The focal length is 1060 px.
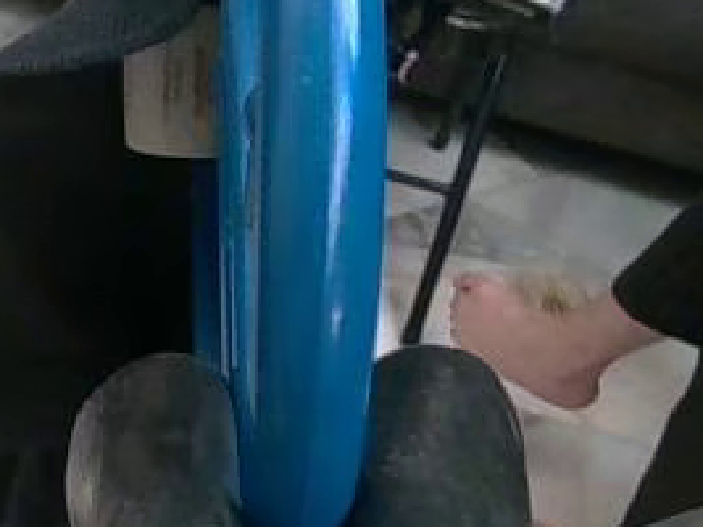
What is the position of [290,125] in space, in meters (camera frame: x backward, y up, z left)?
(-0.072, 0.009, 0.004)

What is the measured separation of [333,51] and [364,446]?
1.06 inches

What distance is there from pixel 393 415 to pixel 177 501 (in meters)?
0.020

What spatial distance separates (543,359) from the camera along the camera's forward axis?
1131 millimetres

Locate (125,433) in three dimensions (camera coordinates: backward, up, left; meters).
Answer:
(-0.077, -0.013, 0.017)

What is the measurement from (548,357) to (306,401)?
1.075 meters

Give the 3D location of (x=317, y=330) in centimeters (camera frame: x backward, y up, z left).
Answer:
(-7.1, -0.5, 0.2)

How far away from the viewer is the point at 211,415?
80 mm

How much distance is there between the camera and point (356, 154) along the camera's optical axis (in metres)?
0.073

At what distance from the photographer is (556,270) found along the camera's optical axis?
60.57 inches

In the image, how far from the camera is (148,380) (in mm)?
85

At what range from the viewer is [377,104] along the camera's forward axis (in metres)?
0.075

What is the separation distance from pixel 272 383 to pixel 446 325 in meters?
1.314

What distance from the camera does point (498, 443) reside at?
7.9 cm

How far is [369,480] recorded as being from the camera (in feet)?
0.246

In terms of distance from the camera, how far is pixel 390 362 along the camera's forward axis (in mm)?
90
